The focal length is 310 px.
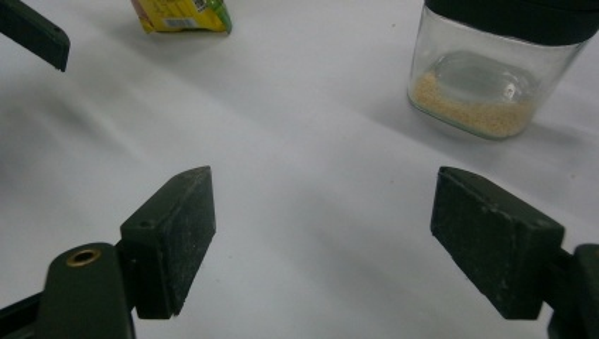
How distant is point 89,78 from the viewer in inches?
11.29

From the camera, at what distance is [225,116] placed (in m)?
0.23

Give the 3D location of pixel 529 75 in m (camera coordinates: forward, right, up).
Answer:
(0.145, 0.110, 0.045)

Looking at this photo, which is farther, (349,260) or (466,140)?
(466,140)

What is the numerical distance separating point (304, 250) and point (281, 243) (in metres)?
0.01

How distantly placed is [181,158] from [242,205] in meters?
0.06

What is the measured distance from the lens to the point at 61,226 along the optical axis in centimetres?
20.0

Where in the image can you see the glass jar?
[496, 78]

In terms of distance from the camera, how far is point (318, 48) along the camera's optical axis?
25.4 cm

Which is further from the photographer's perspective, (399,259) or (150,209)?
(399,259)

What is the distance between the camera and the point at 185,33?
301mm

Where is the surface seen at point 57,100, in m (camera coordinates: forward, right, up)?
(0.275, -0.218, 0.062)

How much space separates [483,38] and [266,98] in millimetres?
143

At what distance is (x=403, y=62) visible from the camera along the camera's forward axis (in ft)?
0.75

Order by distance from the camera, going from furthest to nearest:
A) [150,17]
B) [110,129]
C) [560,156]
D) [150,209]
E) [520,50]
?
[150,17], [110,129], [560,156], [520,50], [150,209]

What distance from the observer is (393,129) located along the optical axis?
19.7 centimetres

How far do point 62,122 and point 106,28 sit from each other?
135mm

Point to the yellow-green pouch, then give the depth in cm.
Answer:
(182, 16), 26.7 cm

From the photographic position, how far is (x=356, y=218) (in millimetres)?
168
